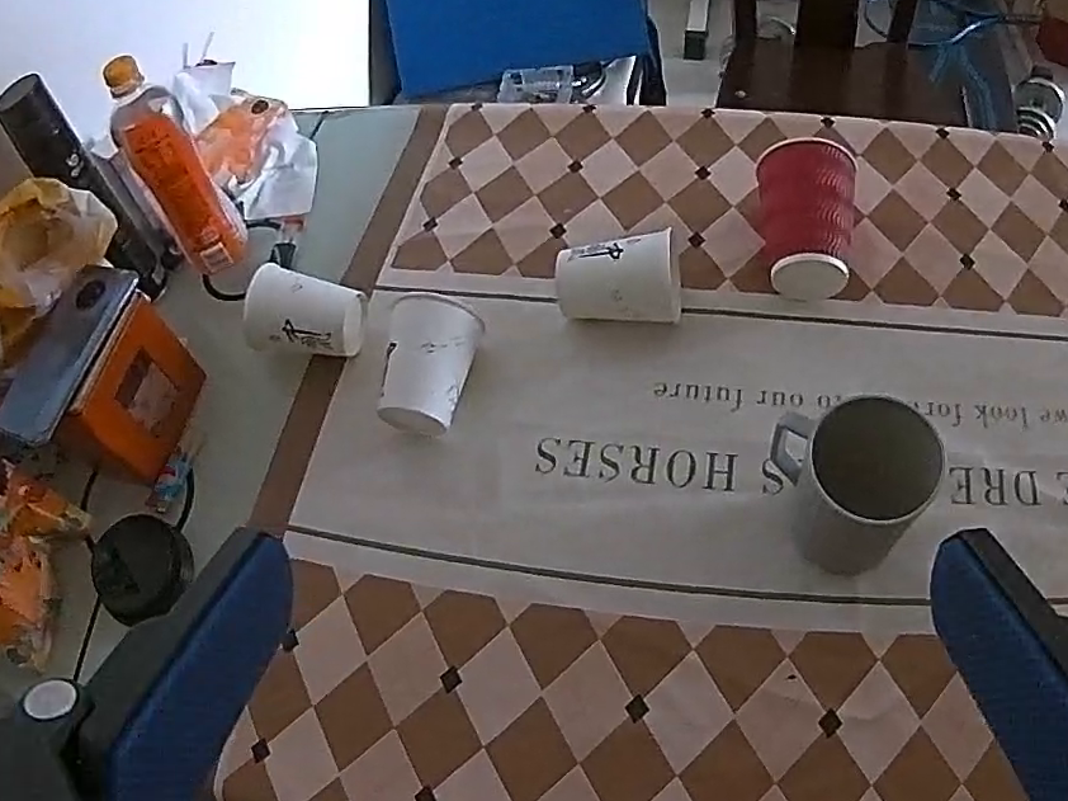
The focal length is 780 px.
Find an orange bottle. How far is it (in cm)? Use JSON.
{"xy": [146, 123], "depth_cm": 55.3}
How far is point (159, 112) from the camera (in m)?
0.561
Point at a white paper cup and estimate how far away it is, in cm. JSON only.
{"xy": [435, 335], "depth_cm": 55.8}
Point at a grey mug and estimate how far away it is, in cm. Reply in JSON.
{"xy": [872, 467], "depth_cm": 47.1}
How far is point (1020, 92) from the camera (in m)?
1.783
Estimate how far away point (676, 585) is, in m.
0.494
